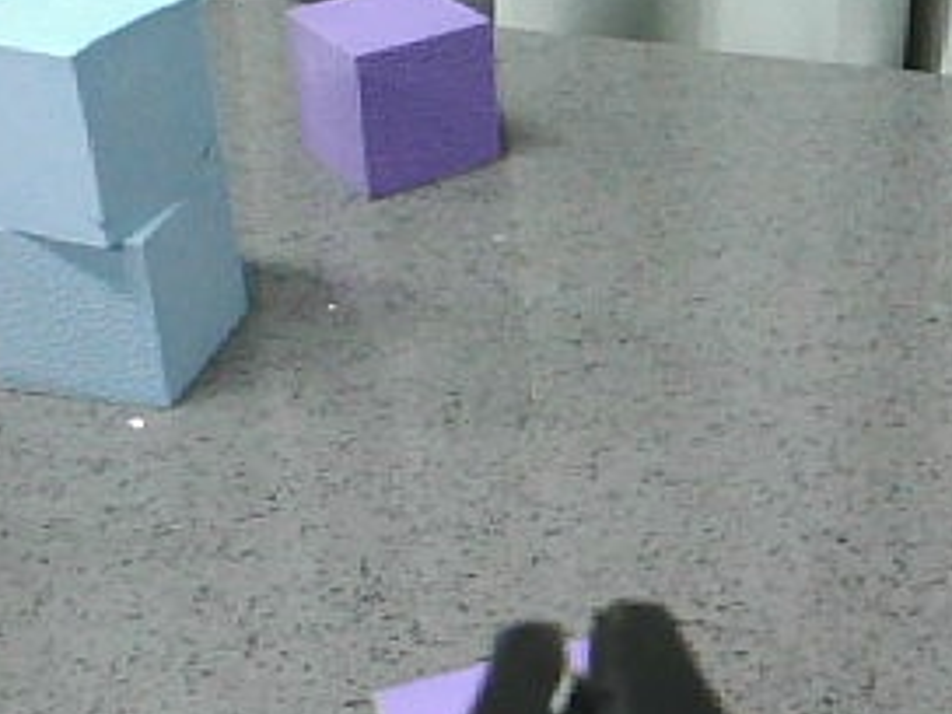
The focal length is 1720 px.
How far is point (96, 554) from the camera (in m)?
0.48
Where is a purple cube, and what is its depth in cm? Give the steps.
Position in the image: (390, 61)
Edges: (300, 110), (491, 66)
Size in the image = √((491 − 300)² + (110 − 66)²) = 196 px
Real size ≈ 7.9 cm
Depth = focal length × real size ÷ size in the image = 1720 × 7.9 ÷ 196 = 69.3 cm
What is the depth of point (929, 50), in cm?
77.5
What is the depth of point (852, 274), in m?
0.60
